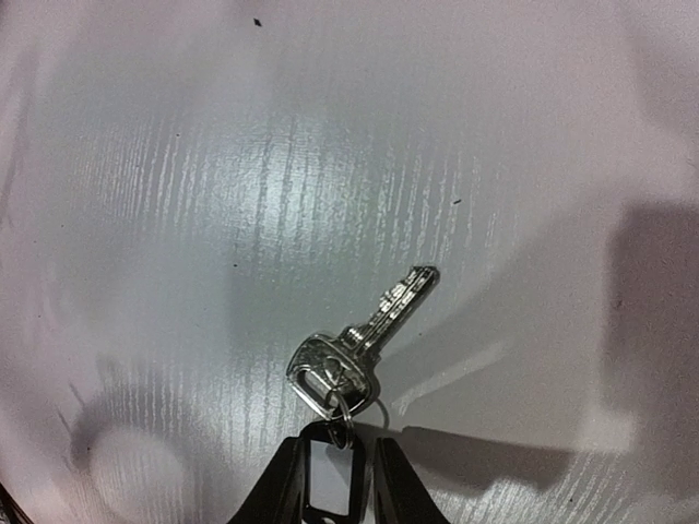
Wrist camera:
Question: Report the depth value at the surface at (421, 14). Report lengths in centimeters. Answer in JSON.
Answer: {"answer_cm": 8.7}

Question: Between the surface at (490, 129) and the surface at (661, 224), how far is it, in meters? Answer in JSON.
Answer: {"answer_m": 0.052}

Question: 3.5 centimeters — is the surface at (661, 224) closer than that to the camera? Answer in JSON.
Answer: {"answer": false}

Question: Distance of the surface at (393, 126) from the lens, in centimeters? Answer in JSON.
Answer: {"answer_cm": 9.3}

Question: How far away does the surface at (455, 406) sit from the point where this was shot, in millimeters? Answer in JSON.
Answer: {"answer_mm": 92}

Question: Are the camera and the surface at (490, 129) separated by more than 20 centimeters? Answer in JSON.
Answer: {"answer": false}

